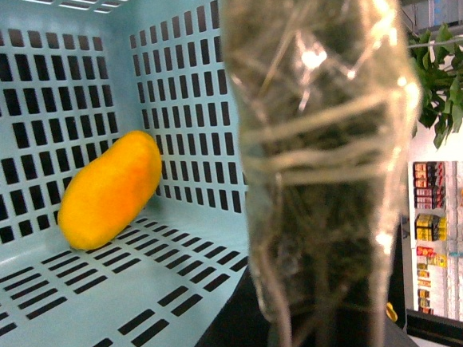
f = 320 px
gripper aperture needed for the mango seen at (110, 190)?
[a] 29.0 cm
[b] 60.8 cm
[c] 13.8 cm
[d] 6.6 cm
d
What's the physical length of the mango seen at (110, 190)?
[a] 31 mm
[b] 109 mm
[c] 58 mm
b
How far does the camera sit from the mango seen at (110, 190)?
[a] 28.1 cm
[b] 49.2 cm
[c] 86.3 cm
a
